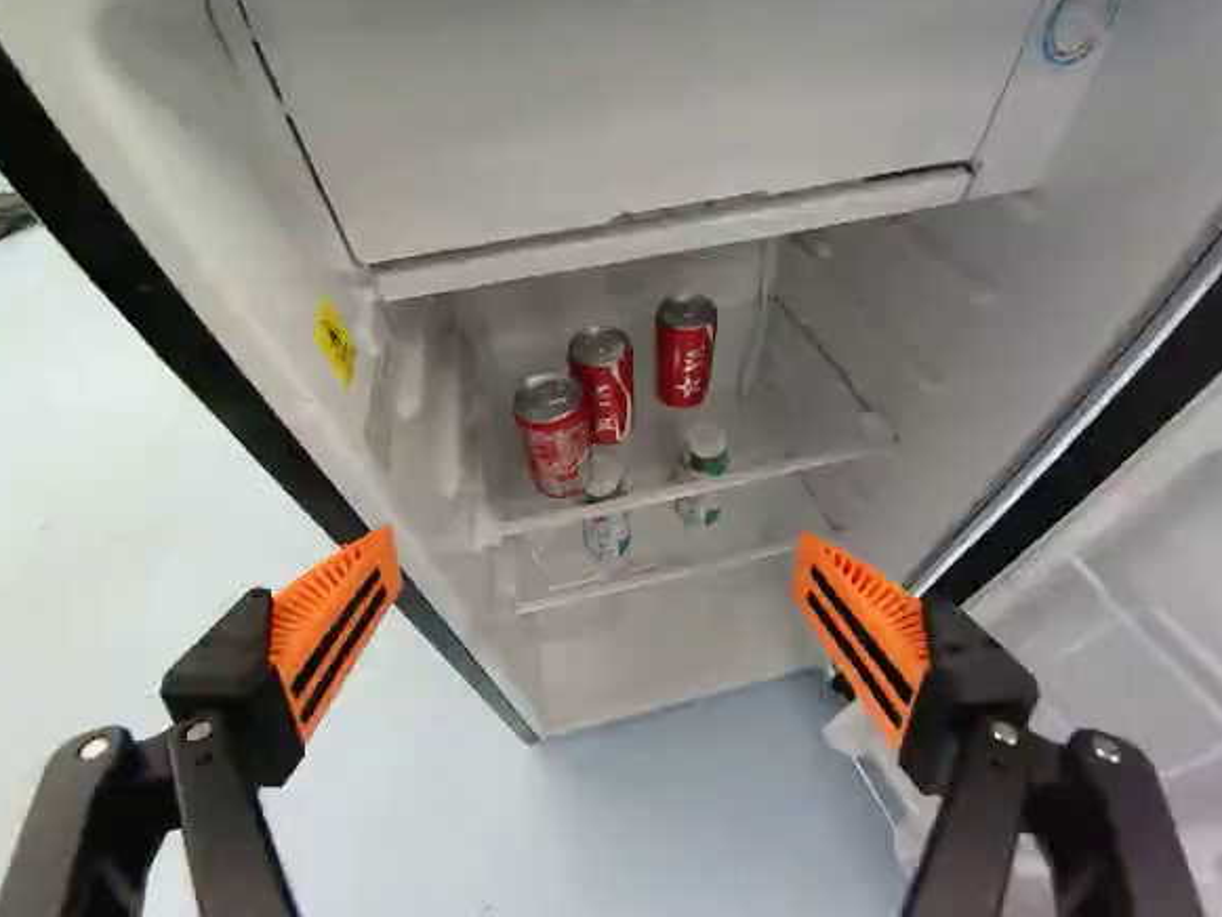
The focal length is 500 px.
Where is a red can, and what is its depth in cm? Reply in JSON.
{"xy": [598, 350], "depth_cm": 43.1}
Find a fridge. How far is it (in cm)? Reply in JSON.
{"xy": [360, 154], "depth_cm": 20.2}
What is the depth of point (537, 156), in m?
0.220
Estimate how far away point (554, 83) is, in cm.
20.1
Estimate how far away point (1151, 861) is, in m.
0.078
